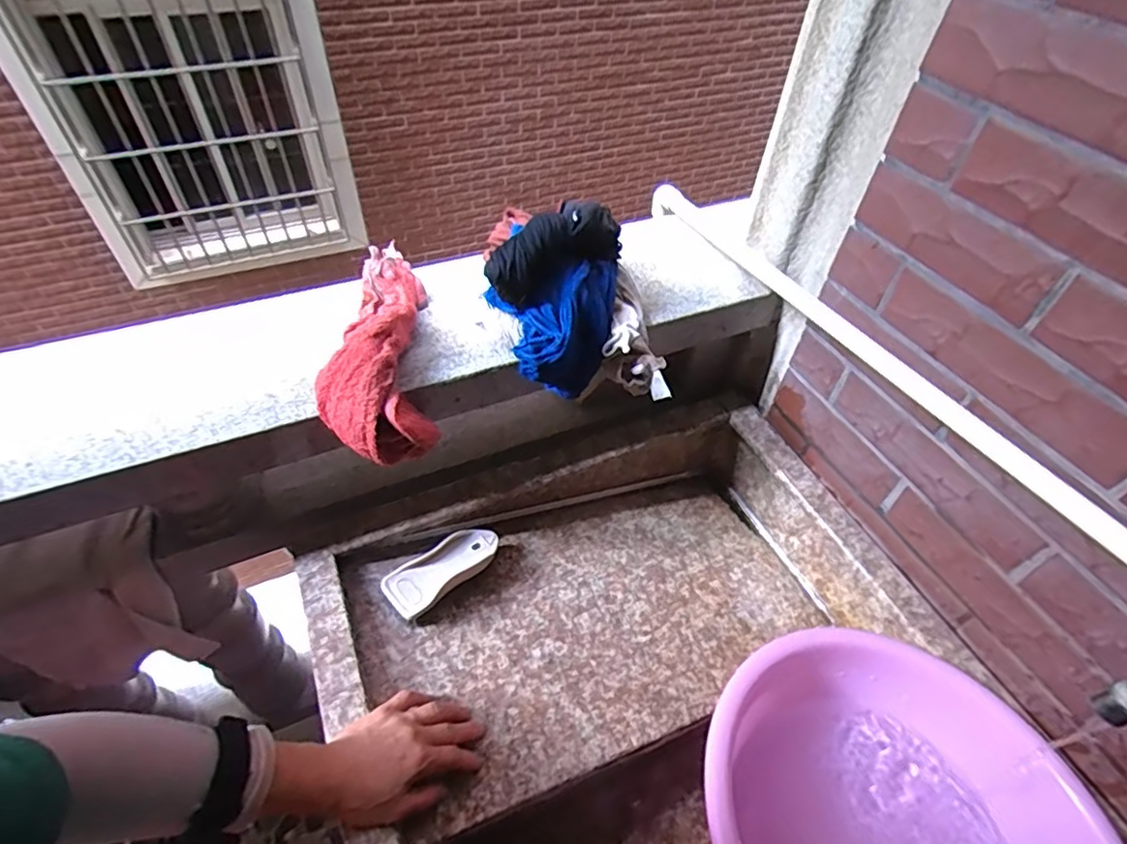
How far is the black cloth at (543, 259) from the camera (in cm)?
57.5
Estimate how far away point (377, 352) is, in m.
0.55
